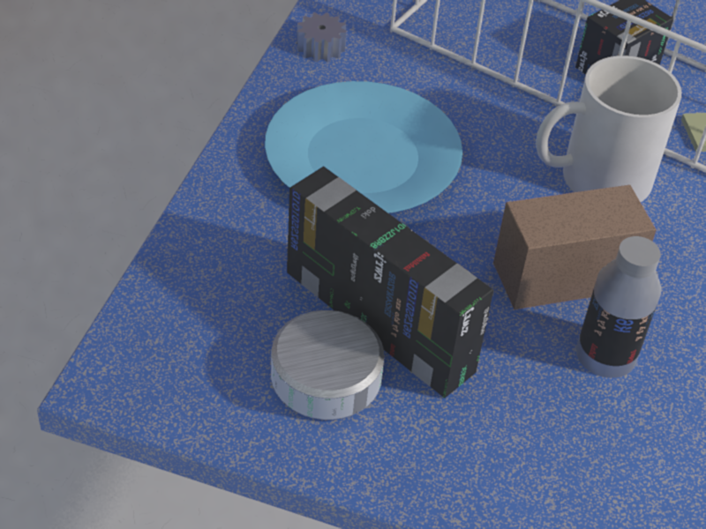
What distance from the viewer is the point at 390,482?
924mm

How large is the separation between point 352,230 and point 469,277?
0.312 ft

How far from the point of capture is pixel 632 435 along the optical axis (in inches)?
38.03

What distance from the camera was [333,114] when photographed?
118.6 centimetres

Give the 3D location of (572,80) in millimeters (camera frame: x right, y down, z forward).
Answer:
(215, -181, 1253)

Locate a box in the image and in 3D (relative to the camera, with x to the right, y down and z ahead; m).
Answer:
[565, 242], at (0.166, -0.017, 0.997)

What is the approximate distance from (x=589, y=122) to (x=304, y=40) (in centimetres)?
30.6

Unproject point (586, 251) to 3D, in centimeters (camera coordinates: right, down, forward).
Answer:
(18.5, -1.0, 101.1)

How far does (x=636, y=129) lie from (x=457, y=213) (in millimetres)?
169

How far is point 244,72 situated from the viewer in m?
2.360

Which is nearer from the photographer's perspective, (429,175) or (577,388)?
(577,388)

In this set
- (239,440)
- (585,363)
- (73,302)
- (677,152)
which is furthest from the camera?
(73,302)

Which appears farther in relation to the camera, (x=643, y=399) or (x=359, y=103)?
(x=359, y=103)

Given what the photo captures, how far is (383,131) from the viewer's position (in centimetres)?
117.9

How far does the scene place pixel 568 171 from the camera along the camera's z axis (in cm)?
114.3

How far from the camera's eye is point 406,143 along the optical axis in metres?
1.170

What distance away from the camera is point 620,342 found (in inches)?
38.18

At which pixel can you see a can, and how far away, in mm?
(326,364), 950 mm

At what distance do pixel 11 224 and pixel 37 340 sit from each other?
25.2cm
